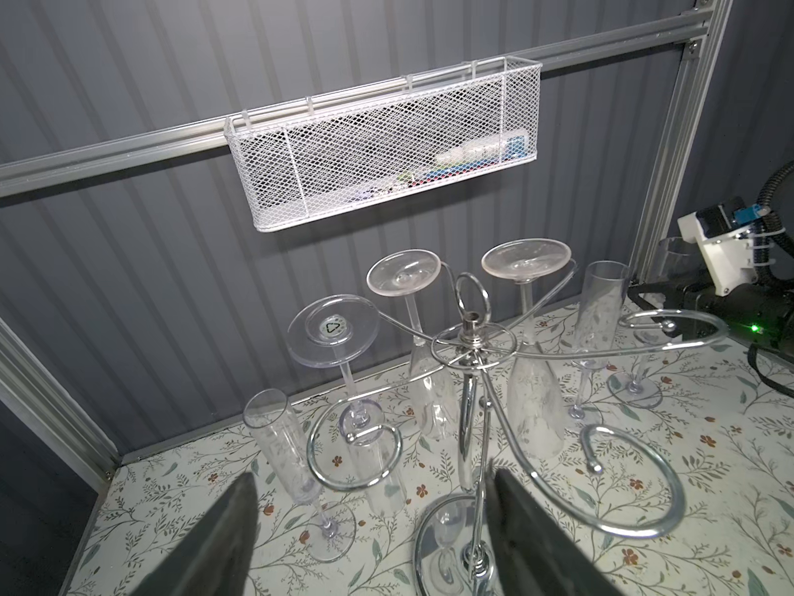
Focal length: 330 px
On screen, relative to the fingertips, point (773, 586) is lower.
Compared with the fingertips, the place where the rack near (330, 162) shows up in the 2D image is higher.
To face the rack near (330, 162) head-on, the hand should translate 1.7 in to the left and 1.8 in up.
